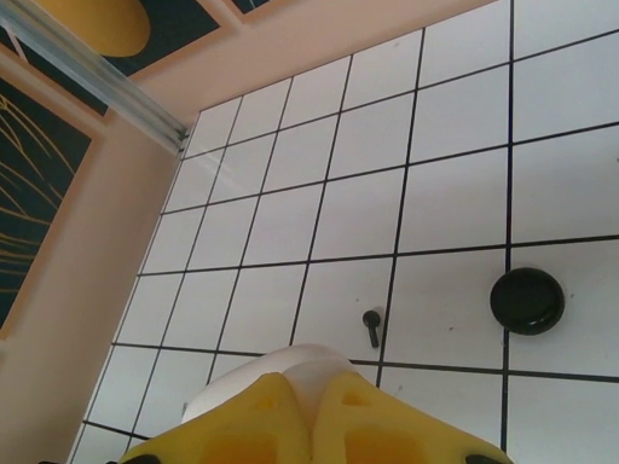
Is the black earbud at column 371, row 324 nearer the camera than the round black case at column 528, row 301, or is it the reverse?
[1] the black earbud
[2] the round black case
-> [2] the round black case
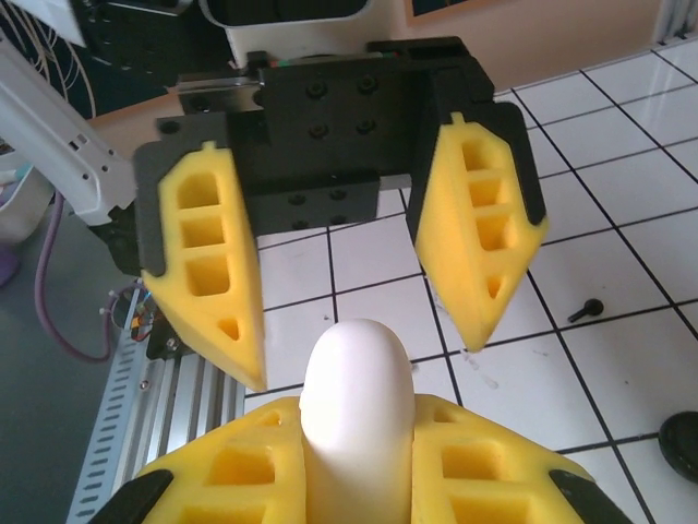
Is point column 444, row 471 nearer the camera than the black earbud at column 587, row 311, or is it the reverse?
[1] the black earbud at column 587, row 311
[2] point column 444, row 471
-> [2] point column 444, row 471
